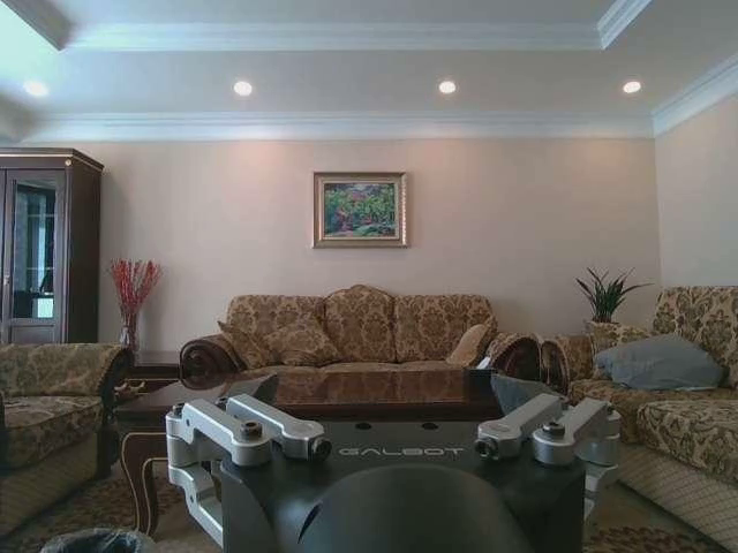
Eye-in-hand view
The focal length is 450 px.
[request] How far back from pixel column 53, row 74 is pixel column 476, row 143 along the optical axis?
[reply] Pixel column 476, row 143 sits 72 centimetres further back.
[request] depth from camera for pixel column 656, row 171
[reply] Roughly 389 centimetres.
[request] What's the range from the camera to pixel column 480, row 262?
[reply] I'd say 383 centimetres.
